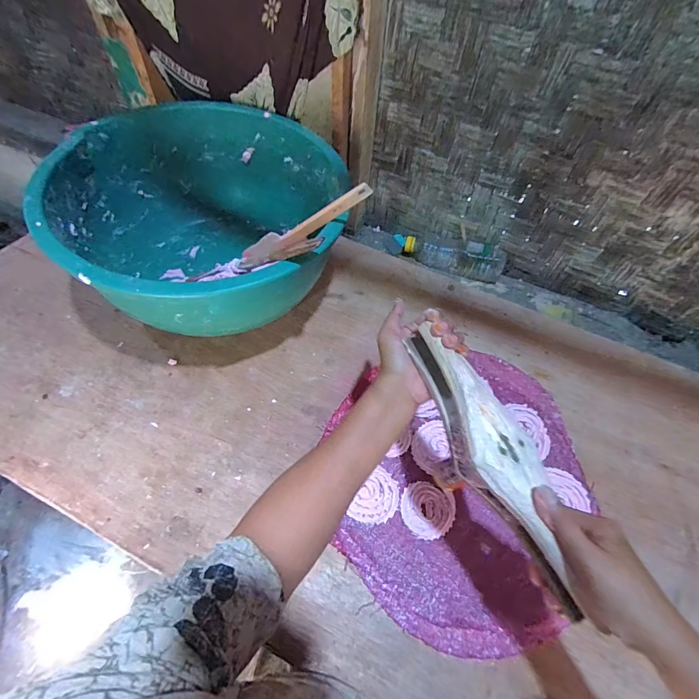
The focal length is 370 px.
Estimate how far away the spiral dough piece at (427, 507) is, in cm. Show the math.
Edge pixels: (426, 481), (426, 540)
True span ≈ 7.7 cm
Span in pixels = 540 - 481 = 59 px
Distance = focal length × true span / span in pixels = 370 × 7.7 / 59 = 48.3 cm
